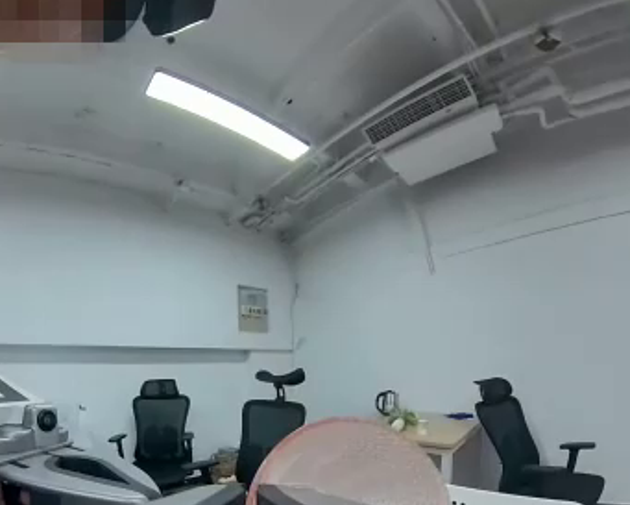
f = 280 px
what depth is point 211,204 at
3.26m

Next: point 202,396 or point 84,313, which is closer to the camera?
point 84,313

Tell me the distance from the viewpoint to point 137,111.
2.15m

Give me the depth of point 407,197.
3.01m

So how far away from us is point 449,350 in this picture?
2.35m

